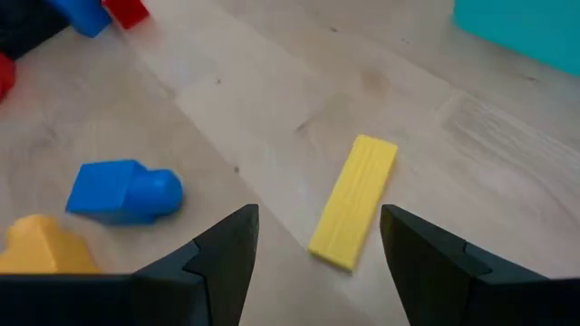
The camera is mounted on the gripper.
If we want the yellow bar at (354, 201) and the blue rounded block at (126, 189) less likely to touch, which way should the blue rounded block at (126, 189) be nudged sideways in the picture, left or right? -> Left
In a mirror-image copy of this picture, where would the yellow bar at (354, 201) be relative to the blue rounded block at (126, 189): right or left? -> Left
